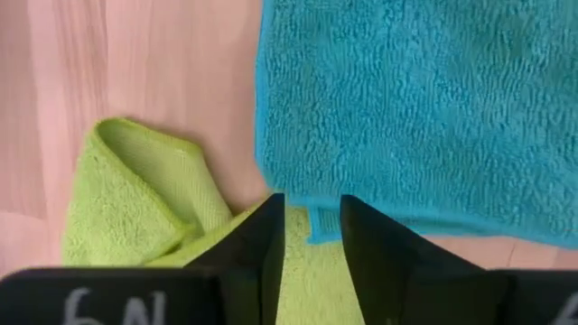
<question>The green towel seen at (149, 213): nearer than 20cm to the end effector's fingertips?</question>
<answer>yep</answer>
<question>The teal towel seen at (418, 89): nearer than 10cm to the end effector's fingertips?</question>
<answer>yep</answer>
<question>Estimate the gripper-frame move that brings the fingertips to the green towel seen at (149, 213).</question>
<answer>left: 8.1cm, down: 2.1cm, forward: 3.6cm</answer>
